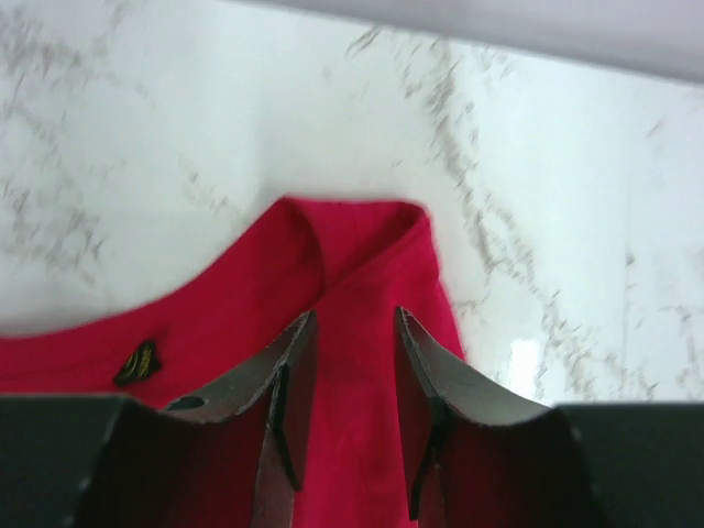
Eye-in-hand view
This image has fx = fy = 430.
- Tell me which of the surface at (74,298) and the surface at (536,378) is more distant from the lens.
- the surface at (536,378)
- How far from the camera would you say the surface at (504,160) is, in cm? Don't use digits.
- nineteen centimetres
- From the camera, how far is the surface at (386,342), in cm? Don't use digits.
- sixteen centimetres
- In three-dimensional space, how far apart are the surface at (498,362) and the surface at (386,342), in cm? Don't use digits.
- six centimetres
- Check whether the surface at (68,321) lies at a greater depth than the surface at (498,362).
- no
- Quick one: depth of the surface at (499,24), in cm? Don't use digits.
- nineteen centimetres
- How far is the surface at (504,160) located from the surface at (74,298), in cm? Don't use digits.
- eighteen centimetres
